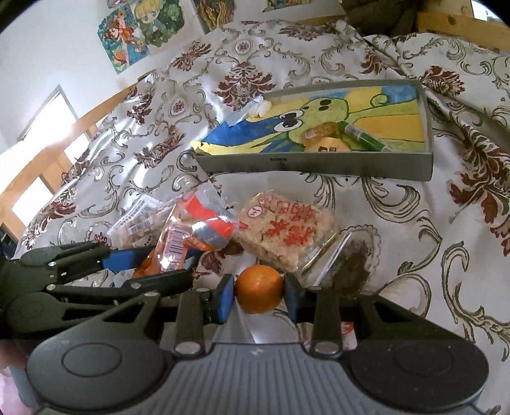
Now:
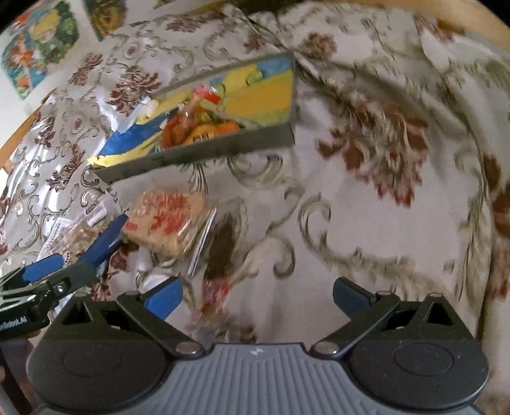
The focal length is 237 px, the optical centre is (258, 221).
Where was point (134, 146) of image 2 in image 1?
[243, 142]
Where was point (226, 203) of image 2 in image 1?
[356, 228]
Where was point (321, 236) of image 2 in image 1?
[455, 287]
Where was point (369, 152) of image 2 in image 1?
[503, 207]
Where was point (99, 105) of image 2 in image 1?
[205, 93]
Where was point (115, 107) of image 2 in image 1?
[222, 99]
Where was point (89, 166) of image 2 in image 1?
[187, 151]
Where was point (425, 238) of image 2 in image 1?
out of view
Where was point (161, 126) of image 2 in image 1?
[276, 128]
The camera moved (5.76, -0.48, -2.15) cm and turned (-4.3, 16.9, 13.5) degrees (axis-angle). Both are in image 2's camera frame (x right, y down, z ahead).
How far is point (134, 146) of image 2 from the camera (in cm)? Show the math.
In image 1: (243, 142)
Lens distortion: too large to triangulate
Depth by eye: about 39.2 cm
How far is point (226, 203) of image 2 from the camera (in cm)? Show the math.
In image 1: (356, 228)
Lens distortion: too large to triangulate
Depth by eye: about 23.8 cm
